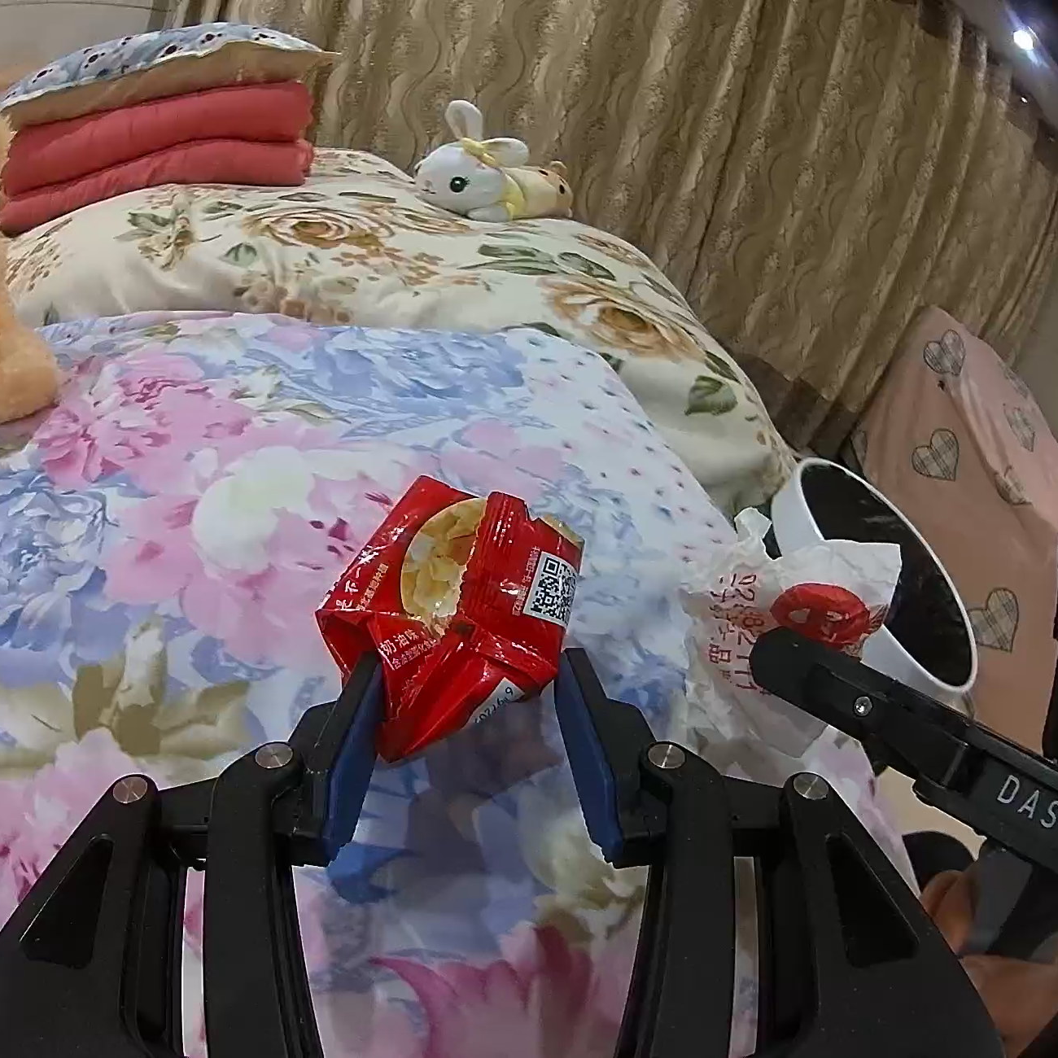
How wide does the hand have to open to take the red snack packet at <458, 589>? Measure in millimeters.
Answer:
70 millimeters
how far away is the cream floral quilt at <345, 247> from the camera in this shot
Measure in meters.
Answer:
0.451 meters
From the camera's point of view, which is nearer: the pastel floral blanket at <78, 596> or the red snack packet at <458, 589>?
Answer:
the red snack packet
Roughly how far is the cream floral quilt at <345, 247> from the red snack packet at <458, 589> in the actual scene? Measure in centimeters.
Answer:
47.0 centimeters
